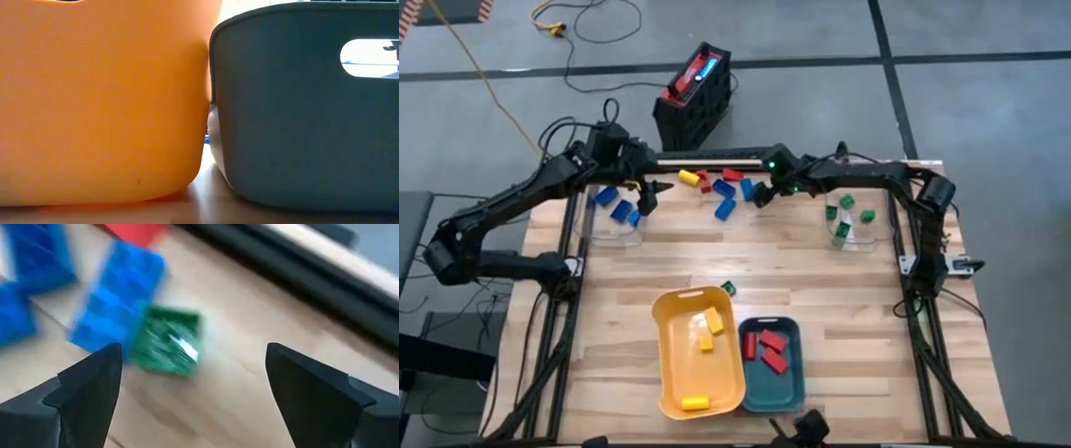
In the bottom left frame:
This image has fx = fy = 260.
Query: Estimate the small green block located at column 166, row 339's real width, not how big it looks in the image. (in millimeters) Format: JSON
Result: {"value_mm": 33}
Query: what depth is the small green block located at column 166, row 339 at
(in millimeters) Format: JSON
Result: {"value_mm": 135}
